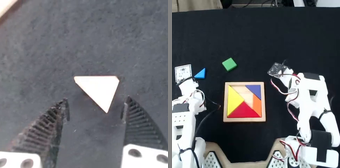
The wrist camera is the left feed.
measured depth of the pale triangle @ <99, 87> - 5.3in
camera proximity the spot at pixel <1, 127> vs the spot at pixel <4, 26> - The spot at pixel <4, 26>
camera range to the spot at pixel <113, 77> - 5.2in
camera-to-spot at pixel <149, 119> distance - 3.9in
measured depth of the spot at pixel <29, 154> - 2.9in
